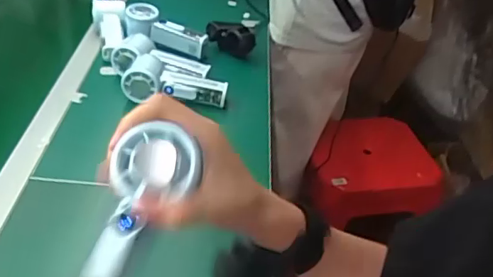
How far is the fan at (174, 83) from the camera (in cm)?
76.8
